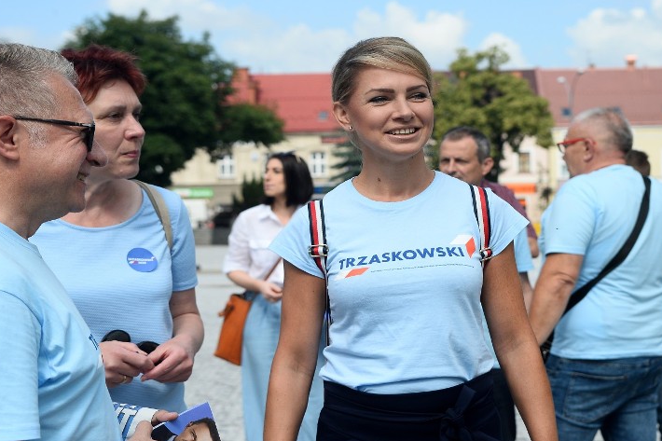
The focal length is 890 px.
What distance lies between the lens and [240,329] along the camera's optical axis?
605 cm

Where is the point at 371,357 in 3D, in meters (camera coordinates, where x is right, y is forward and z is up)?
(0.12, 2.57, -0.39)

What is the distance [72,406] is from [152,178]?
4781 cm

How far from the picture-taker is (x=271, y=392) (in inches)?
108

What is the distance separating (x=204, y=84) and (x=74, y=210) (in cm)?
4916

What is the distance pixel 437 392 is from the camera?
2518 mm

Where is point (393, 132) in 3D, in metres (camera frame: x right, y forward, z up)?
(0.19, 2.71, 0.27)

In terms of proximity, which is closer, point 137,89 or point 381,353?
point 381,353

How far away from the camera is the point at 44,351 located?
165cm

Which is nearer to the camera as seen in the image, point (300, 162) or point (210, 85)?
point (300, 162)

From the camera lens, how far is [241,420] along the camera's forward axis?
739 cm

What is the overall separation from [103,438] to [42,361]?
26 centimetres

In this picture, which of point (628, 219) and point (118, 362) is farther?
point (628, 219)

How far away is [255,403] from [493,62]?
51.6m

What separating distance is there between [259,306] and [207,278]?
1766 centimetres

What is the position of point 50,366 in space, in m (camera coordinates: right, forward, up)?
(-0.52, 1.66, -0.27)

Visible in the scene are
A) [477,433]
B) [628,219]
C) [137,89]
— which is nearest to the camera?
[477,433]

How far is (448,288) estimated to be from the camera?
2539mm

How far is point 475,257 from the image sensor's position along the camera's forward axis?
2.60m

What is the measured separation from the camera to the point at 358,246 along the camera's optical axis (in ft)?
8.54

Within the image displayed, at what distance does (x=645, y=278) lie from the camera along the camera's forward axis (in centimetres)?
419

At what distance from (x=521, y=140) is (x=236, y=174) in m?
25.6

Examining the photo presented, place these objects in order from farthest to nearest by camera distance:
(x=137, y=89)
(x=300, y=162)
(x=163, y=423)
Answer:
(x=300, y=162) → (x=137, y=89) → (x=163, y=423)
